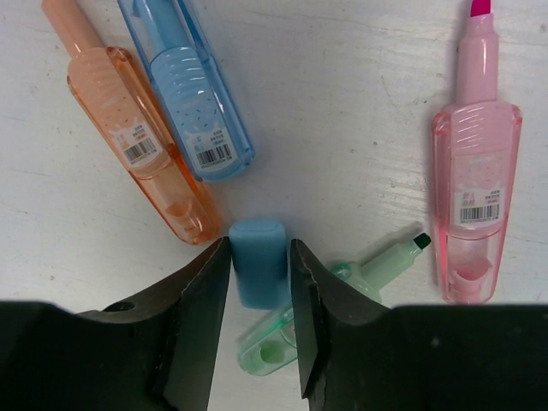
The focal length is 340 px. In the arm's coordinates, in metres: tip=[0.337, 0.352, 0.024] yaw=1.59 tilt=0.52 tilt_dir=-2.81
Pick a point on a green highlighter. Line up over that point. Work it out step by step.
Green highlighter: at (267, 347)
Going straight down, the gripper lands at: (260, 247)
Offset right in the image ≈ 0.004 m
Offset up in the image ≈ -0.058 m
Image right, in the arm's axes = (cos(yaw), sin(yaw)) = (cos(1.59), sin(1.59)) = (-0.019, 1.000)
Image up, in the arm's axes = (-sin(yaw), cos(yaw)) = (-1.000, -0.019)
Move = offset right × image right + offset up × image up = 0.004 × (-0.019, 1.000) + (-0.058) × (-1.000, -0.019) = (0.058, 0.005) m
Target = tip + move = (0.337, 0.352) + (0.058, 0.005) = (0.395, 0.357) m
Distance to move = √(0.058² + 0.005²) = 0.058 m
Lined up to begin with (within 0.02 m)? 0.058 ≥ 0.02, so no
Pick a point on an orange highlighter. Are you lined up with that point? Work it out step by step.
Orange highlighter: at (109, 86)
Going straight down, the gripper lands at: (260, 247)
Offset right in the image ≈ -0.053 m
Offset up in the image ≈ 0.067 m
Image right, in the arm's axes = (cos(yaw), sin(yaw)) = (cos(1.59), sin(1.59)) = (-0.019, 1.000)
Image up, in the arm's axes = (-sin(yaw), cos(yaw)) = (-1.000, -0.019)
Move = offset right × image right + offset up × image up = -0.053 × (-0.019, 1.000) + 0.067 × (-1.000, -0.019) = (-0.066, -0.054) m
Target = tip + move = (0.337, 0.352) + (-0.066, -0.054) = (0.271, 0.298) m
Distance to move = √((-0.066)² + (-0.054)²) = 0.085 m
Lined up (within 0.02 m)? 0.085 ≥ 0.02, so no
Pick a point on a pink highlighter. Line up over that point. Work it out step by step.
Pink highlighter: at (476, 130)
Going straight down, the gripper lands at: (260, 247)
Offset right in the image ≈ 0.075 m
Offset up in the image ≈ 0.056 m
Image right, in the arm's axes = (cos(yaw), sin(yaw)) = (cos(1.59), sin(1.59)) = (-0.019, 1.000)
Image up, in the arm's axes = (-sin(yaw), cos(yaw)) = (-1.000, -0.019)
Move = offset right × image right + offset up × image up = 0.075 × (-0.019, 1.000) + 0.056 × (-1.000, -0.019) = (-0.057, 0.074) m
Target = tip + move = (0.337, 0.352) + (-0.057, 0.074) = (0.280, 0.426) m
Distance to move = √((-0.057)² + 0.074²) = 0.093 m
Lined up to begin with (within 0.02 m)? 0.093 ≥ 0.02, so no
